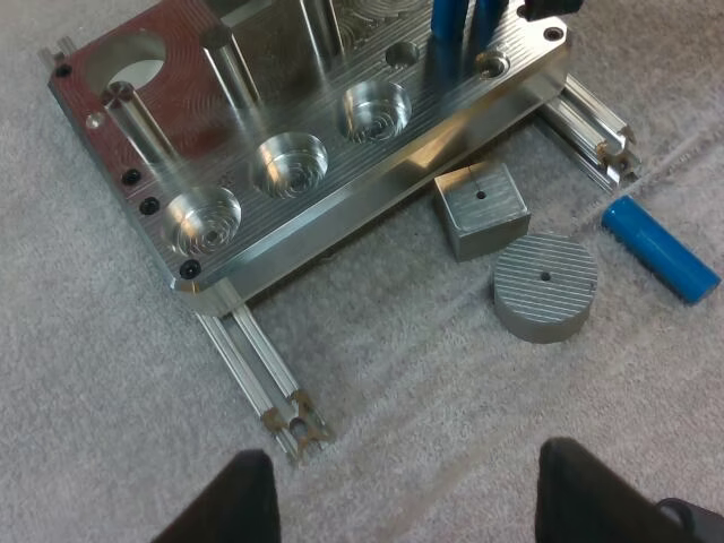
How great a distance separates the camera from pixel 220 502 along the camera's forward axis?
8.6cm

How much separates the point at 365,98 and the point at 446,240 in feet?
0.288

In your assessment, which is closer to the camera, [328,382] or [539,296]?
[539,296]

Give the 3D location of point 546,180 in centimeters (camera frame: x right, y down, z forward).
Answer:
(9.7, -5.9, 39.2)

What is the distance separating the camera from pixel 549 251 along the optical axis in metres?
0.342

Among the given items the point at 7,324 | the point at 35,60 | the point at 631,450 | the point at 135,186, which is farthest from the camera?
the point at 35,60

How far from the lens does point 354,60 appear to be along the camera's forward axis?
373 mm

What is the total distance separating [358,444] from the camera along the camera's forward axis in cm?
34.1

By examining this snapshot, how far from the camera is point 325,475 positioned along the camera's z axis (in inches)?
13.24

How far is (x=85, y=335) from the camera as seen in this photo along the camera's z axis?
0.388m

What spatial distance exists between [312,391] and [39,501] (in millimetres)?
148

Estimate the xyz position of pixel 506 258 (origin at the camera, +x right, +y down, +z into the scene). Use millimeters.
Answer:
(65, -13, 344)

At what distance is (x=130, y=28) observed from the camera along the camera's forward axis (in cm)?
40.8

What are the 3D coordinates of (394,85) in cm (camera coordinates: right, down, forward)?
(0.9, -10.4, 36.2)

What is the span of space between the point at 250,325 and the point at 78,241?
140 millimetres

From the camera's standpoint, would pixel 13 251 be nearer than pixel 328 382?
No

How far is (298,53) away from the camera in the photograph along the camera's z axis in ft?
1.249

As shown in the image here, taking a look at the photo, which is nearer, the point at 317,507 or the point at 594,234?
the point at 317,507

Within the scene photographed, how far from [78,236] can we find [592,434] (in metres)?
0.312

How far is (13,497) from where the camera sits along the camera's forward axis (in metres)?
0.353

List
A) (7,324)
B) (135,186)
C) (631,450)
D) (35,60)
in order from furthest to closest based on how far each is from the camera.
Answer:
(35,60) > (7,324) > (135,186) > (631,450)

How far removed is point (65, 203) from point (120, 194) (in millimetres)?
98

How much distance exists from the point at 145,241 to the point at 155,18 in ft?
0.483
